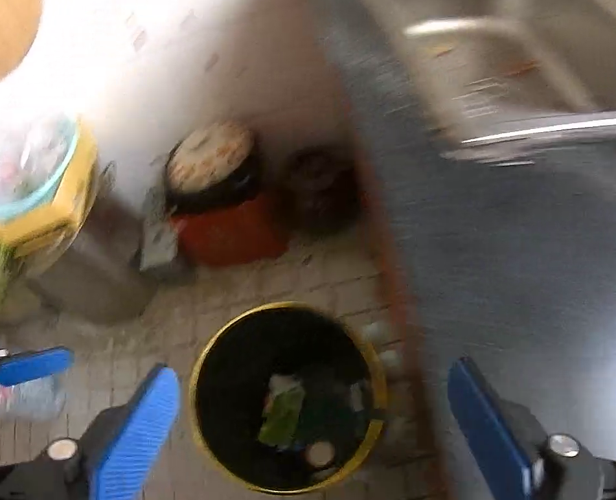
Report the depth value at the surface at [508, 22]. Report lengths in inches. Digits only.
22
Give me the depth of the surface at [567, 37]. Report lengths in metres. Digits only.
0.44
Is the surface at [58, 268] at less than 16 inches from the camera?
no
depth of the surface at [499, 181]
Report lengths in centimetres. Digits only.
23
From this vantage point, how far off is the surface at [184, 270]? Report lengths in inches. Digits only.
42
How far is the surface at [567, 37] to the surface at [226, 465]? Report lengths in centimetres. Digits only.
77
